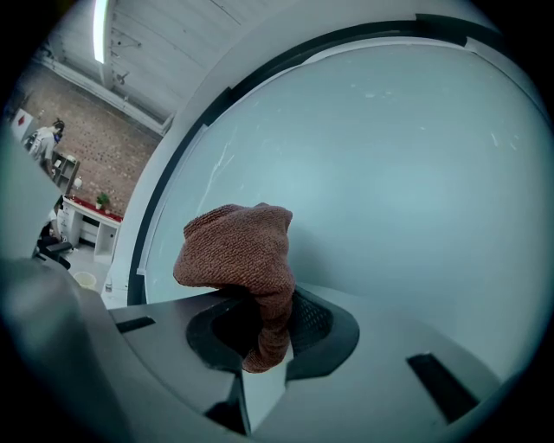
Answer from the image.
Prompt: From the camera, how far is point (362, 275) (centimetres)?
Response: 8.0 cm.

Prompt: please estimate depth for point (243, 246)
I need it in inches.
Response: 2.8 in.

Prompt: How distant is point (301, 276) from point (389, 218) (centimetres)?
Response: 8.4 cm.

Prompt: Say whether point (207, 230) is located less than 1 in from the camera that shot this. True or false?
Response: False.

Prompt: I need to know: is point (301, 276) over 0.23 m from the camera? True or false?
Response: False.

